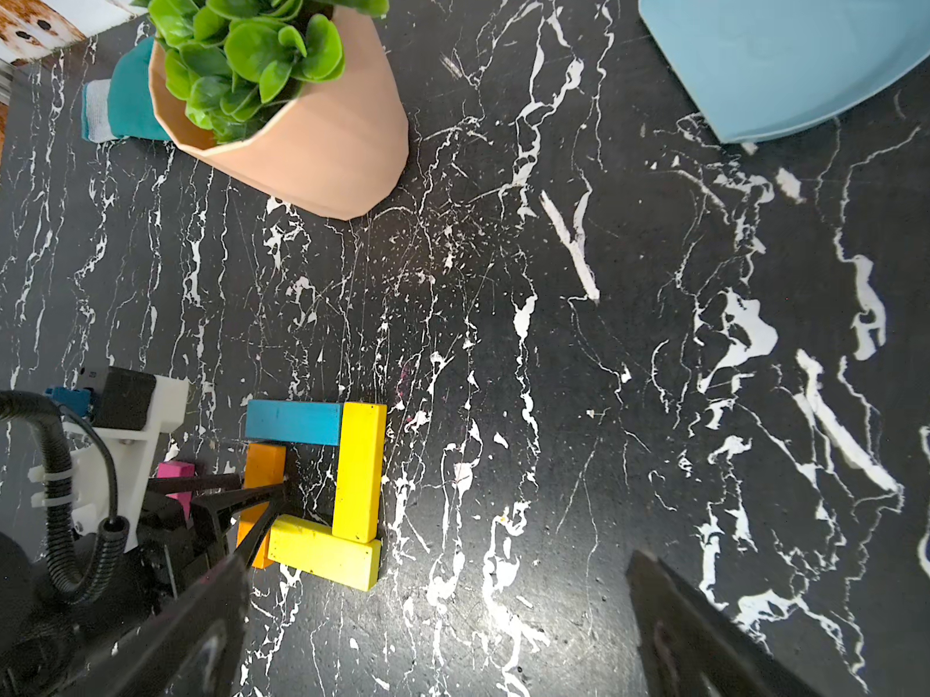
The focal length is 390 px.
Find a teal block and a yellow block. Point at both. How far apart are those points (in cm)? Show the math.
Teal block: pixel (289, 422), depth ≈ 30.7 cm
Yellow block: pixel (362, 417), depth ≈ 28.4 cm
Offset across the image ≈ 6.3 cm
Depth offset = 30.7 − 28.4 = 2.3 cm
Distance = √(offset across the image² + depth offset²) = √(6.3² + 2.3²) = 6.7 cm
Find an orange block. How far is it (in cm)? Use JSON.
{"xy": [266, 456], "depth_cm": 31.1}
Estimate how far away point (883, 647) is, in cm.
19.0
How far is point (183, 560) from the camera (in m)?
0.22
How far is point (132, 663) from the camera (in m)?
0.06
